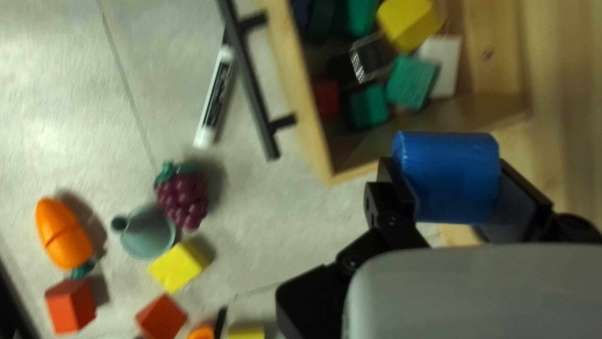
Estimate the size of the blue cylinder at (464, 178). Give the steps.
Real size ≈ 3.7 cm
Opposite edges: (404, 177), (499, 179)
Size in the image = sqrt((499 - 404)^2 + (179 - 177)^2) = 95 px
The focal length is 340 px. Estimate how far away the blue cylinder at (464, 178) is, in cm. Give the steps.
Distance from the camera = focal length * real size / size in the image = 340 * 3.7 / 95 = 13.2 cm
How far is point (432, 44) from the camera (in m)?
0.308
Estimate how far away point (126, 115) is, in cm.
32.5
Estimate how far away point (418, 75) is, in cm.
30.0
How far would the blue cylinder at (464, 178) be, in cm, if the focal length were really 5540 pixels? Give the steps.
Distance from the camera = focal length * real size / size in the image = 5540 * 3.7 / 95 = 215.8 cm
